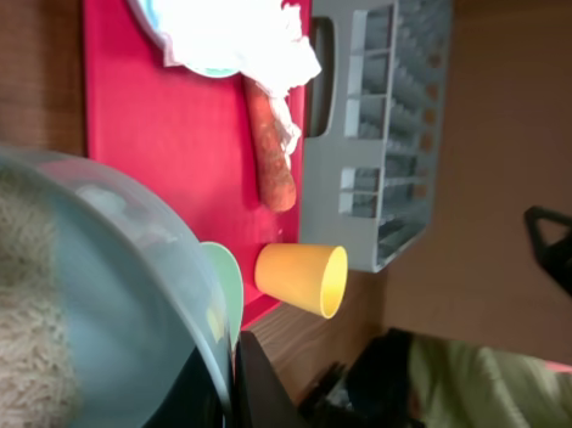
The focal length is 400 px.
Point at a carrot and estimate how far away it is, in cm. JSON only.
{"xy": [275, 179], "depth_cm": 39.3}
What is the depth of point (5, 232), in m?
0.106
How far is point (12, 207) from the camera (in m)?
0.104
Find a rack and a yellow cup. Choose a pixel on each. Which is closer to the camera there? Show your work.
Rack: at (381, 34), depth ≈ 45.3 cm
Yellow cup: at (299, 269), depth ≈ 38.8 cm
Depths: 38.8 < 45.3
Closer to the camera: yellow cup
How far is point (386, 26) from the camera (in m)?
0.448
